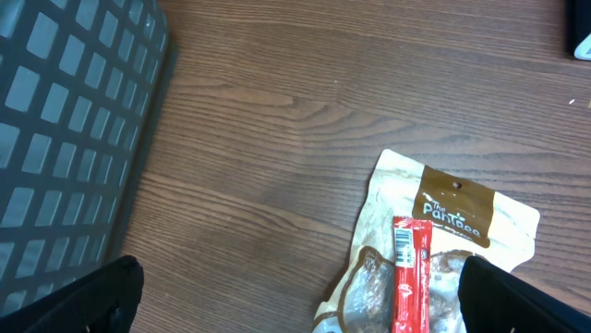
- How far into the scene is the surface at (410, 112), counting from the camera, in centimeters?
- I'd say 31.6 cm.
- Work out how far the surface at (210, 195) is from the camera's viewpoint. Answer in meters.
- The surface at (210, 195) sits about 0.328 m away.
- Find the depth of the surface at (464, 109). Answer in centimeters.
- It's about 30.9 cm away.
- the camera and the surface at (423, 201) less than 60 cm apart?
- yep
